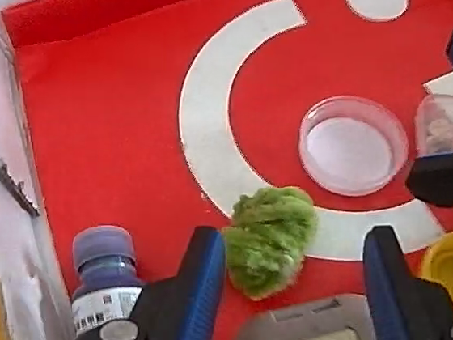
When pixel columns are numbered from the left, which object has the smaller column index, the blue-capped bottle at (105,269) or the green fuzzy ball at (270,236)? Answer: The blue-capped bottle
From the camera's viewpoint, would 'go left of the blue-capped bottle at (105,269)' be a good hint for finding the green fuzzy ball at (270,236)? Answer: No
